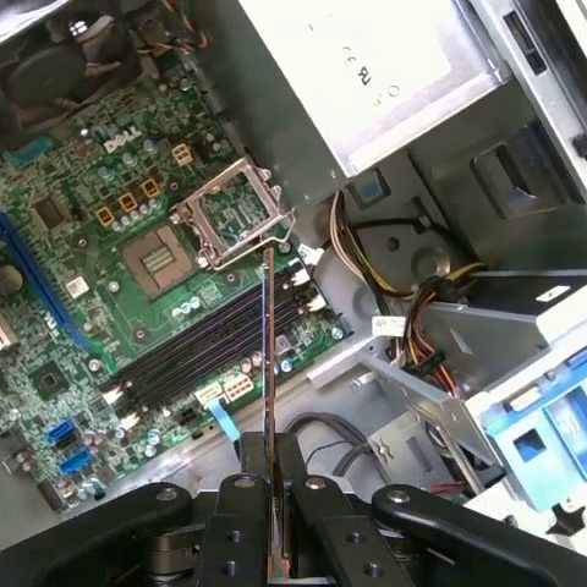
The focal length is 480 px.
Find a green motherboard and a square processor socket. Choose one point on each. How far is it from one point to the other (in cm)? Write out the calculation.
Green motherboard: pixel (105, 345), depth ≈ 33.9 cm
Square processor socket: pixel (157, 259), depth ≈ 33.6 cm
Offset in the image plane ≈ 7.0 cm
Depth offset = 33.9 − 33.6 = 0.3 cm
Straight-line distance = √(offset in the image plane² + depth offset²) = √(7.0² + 0.3²) = 7.0 cm
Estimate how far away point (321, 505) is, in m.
0.107
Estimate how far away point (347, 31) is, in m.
0.195
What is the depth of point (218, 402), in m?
0.326
